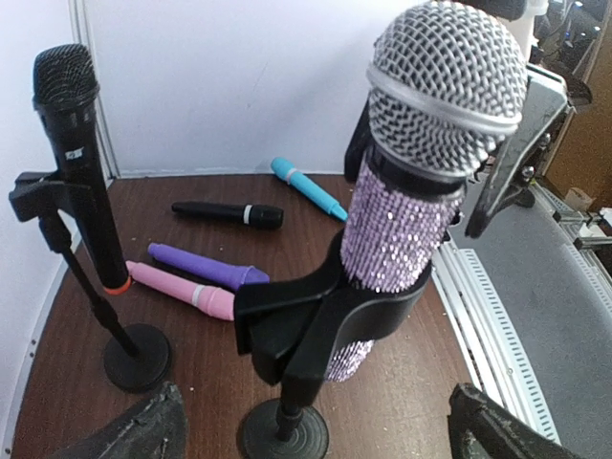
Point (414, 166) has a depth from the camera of 4 inches.
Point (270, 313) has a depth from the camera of 5 inches.
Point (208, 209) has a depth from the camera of 24 inches.
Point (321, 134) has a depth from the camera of 30 inches.
